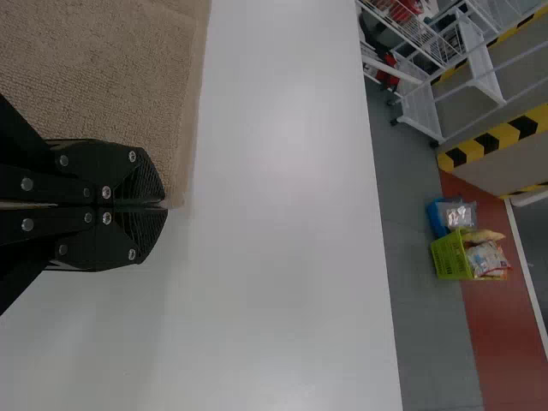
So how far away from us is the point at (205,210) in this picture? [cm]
23.7

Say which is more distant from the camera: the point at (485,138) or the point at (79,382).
point at (485,138)

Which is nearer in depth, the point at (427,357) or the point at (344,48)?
point at (344,48)

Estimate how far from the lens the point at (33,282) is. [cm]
17.0

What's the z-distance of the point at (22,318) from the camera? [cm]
16.3

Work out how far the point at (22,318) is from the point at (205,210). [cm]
11.7

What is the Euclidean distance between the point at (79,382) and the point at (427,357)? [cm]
165.8

